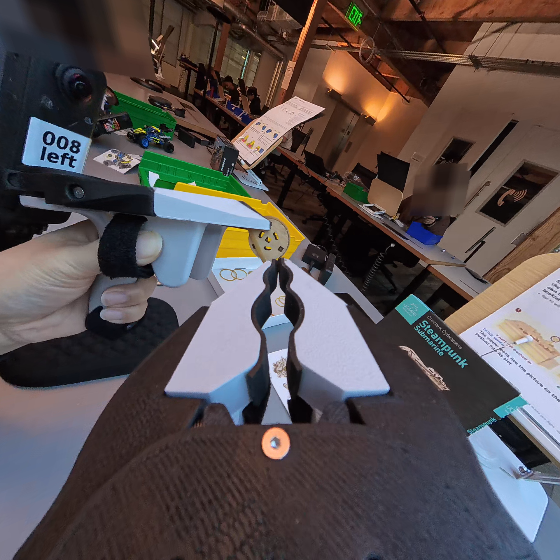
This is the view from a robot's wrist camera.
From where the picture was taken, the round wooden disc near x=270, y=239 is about 5.8 in away.
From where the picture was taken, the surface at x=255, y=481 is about 1.8 in away.
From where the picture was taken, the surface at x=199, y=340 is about 3.1 in away.
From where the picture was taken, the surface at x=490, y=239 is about 144.1 in away.
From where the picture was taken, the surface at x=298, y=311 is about 3.7 in away.
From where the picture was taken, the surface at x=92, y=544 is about 1.5 in away.
